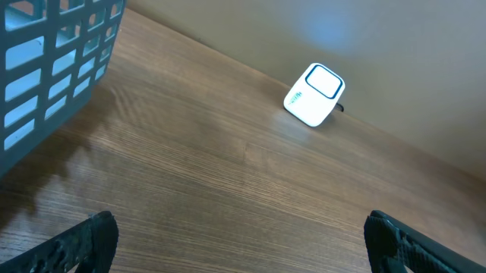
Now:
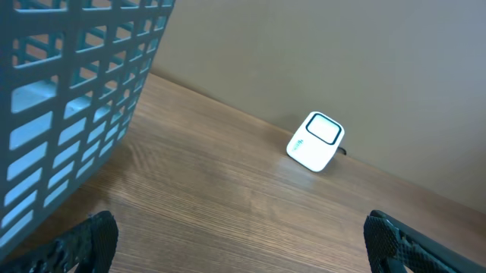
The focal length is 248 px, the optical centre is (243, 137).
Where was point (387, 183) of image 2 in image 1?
[382, 142]
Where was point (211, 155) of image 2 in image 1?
[203, 105]
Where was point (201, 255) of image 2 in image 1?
[193, 207]
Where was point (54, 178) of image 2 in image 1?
[13, 116]
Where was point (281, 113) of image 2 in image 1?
[279, 64]
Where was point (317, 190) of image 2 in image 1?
[313, 145]
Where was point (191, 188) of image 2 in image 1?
[182, 138]
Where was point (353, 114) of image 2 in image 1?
[355, 68]
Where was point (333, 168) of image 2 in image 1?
[330, 124]
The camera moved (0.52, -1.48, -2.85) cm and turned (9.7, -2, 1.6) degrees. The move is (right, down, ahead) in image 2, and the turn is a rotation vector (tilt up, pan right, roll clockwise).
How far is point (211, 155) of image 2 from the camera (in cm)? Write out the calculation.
Match in image 1: (203, 105)
Lens distortion: small
With the camera's turn undone = (203, 105) rotated by (-9.7, 2, -1.6) degrees = (212, 148)
Parallax in y = 148 − 155 = -7 px, too small to triangulate
Estimated depth ≈ 42.5 cm
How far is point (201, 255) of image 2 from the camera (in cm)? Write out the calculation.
Match in image 1: (193, 207)
Lens distortion: small
With the camera's turn undone = (193, 207) rotated by (-9.7, 2, -1.6) degrees = (202, 256)
Parallax in x = 202 − 201 = 1 px, too small to triangulate
Estimated depth ≈ 26.9 cm
